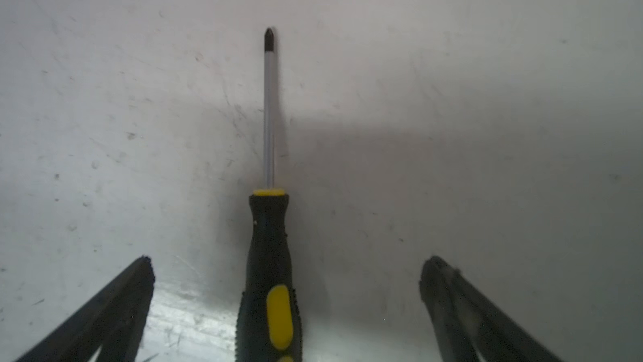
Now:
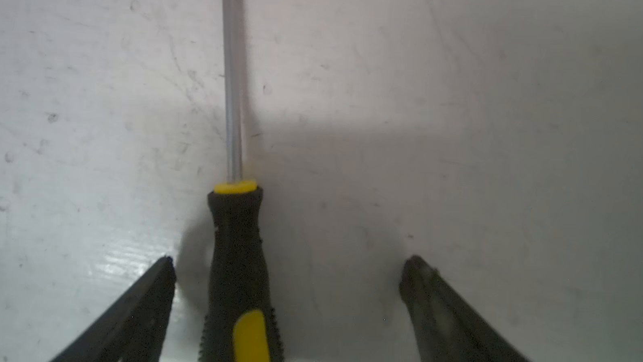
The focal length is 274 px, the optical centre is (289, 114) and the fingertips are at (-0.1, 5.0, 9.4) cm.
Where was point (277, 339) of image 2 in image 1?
[297, 314]
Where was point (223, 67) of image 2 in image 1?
[262, 104]
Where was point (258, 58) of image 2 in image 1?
[287, 98]
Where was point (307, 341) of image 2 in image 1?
[322, 319]
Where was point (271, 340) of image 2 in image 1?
[293, 313]
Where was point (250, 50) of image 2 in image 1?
[282, 92]
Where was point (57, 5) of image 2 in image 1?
[142, 54]
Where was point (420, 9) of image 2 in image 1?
[407, 69]
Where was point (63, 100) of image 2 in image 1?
[140, 123]
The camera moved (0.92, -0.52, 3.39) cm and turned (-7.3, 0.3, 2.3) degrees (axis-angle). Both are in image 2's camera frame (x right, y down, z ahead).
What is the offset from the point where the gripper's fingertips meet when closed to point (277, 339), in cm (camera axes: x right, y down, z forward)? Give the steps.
In image 1: (297, 314)
Lens distortion: small
Corrected for the turn = (297, 314) rotated by (7.3, -0.3, -2.3) degrees = (302, 264)
Parallax in y = 264 - 339 = -75 px
Pixels from centre = 264 - 114 = 150 px
Depth = (focal length * move down - pixels from centre * move ahead) / parallax = (274 * (-0.52) - 150 * 3.39) / (-75) = (-142.48 - 508.5) / (-75) = -650.98 / (-75) = 8.7 cm
Right of the camera ~ -0.4 cm
Down from the camera ~ 6.7 cm
Offset = (right, down, depth) - fingertips = (-0.4, 6.7, 8.7) - (-0.1, 5.0, 9.4) = (-0.3, 1.7, -0.7) cm
Between the fingers? maybe
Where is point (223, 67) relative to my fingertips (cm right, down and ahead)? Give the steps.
In image 1: (262, 104)
Lens distortion: small
Corrected for the turn = (262, 104) rotated by (7.3, -0.3, -2.3) degrees = (259, 70)
Parallax in x = 259 - 223 = 36 px
Pixels from centre = 259 - 289 = -30 px
Depth = (focal length * move right - pixels from centre * move ahead) / parallax = (274 * 0.92 - (-30) * 3.39) / 36 = (252.08 - (-101.7)) / 36 = 353.78 / 36 = 9.8 cm
Right of the camera = (x - centre x) * depth / focal length = (223 - 289) * 9.8 / 274 = -2.4 cm
Down from the camera = (y - centre y) * depth / focal length = (67 - 114) * 9.8 / 274 = -1.7 cm
Offset = (right, down, depth) - fingertips = (-2.4, -1.7, 9.8) - (-0.1, 5.0, 9.4) = (-2.3, -6.7, 0.4) cm
Between the fingers? no
